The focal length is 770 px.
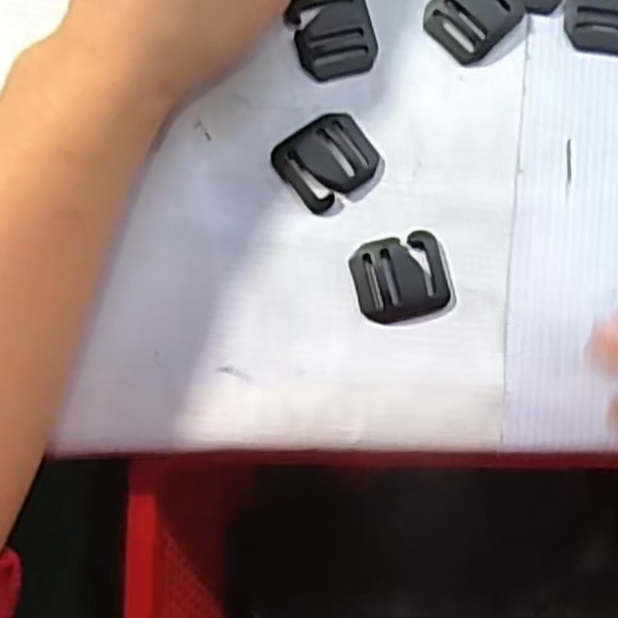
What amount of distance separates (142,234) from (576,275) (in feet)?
0.542

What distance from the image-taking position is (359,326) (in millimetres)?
290

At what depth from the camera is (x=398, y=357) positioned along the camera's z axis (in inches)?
11.27

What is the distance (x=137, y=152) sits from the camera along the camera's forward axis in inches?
10.72

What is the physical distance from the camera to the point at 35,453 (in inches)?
10.51

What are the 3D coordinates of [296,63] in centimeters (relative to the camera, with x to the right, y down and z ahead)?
(-0.3, -9.5, 30.7)

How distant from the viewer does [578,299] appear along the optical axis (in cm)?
28.9

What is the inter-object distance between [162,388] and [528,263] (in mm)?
145

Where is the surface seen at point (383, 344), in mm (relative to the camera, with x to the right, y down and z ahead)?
(29, 14, 288)

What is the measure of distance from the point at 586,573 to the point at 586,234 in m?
0.205

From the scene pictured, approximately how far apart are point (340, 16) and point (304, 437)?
16.4 cm

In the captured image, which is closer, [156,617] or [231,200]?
[231,200]

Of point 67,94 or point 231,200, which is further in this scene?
point 231,200

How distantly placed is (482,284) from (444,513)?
0.535ft

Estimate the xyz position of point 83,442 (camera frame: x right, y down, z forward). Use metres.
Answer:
(-0.078, 0.048, 0.290)

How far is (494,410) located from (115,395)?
13.9 cm

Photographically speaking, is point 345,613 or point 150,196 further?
point 345,613

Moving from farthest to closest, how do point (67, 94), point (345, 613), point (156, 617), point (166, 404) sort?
point (345, 613) > point (156, 617) > point (166, 404) > point (67, 94)

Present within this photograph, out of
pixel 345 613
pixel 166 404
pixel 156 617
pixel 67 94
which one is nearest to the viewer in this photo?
pixel 67 94

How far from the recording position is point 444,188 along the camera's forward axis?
0.980 feet

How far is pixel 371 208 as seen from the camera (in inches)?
11.72

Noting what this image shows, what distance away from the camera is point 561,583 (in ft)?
1.295

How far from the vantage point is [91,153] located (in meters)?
0.254
